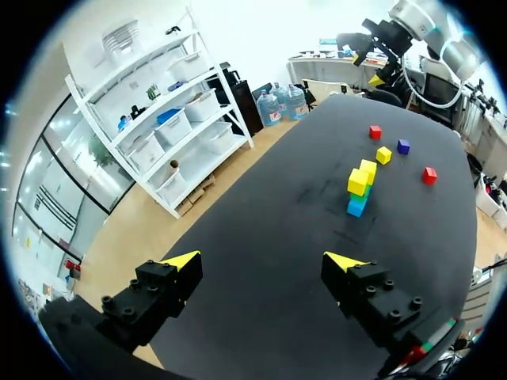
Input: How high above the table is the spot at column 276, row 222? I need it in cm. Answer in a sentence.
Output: Relative to the table, the height of the spot at column 276, row 222 is 0.0 cm.
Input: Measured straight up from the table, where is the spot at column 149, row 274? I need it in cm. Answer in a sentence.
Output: Measured up from the table, the spot at column 149, row 274 is at 24.1 cm.
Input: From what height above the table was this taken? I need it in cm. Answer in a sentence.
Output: The lens's height over the table is 29.5 cm.
